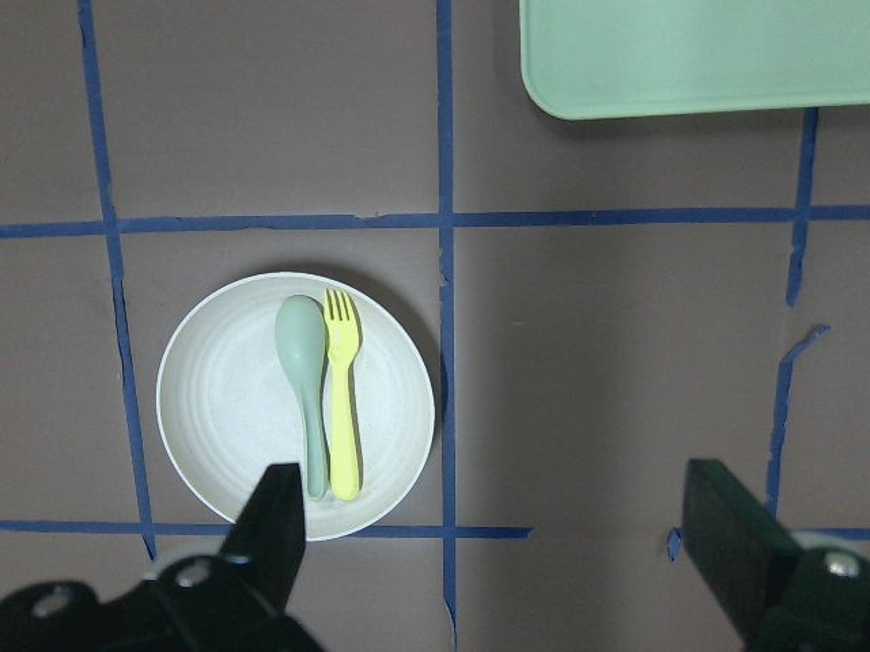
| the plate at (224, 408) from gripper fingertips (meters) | 0.362 |
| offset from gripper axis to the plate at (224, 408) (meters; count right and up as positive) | (-0.183, -0.088) |
